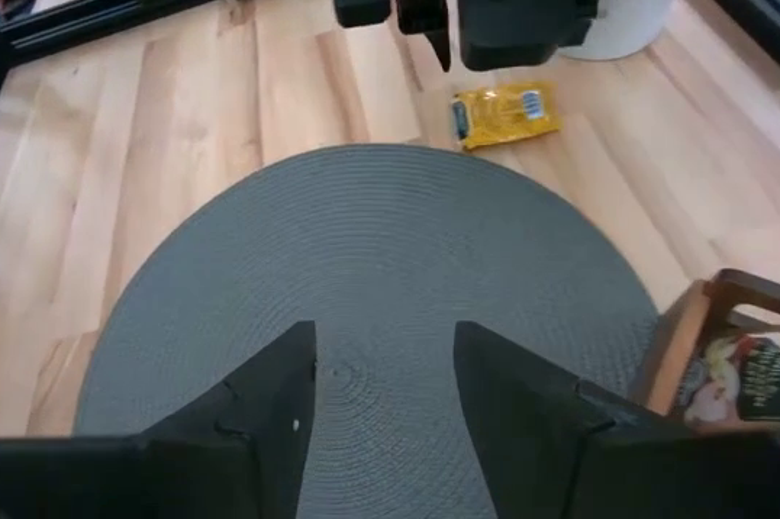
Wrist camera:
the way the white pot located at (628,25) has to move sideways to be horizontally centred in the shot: left.
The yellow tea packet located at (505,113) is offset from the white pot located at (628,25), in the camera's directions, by 3 inches left, 2 inches down and 1 inch forward.
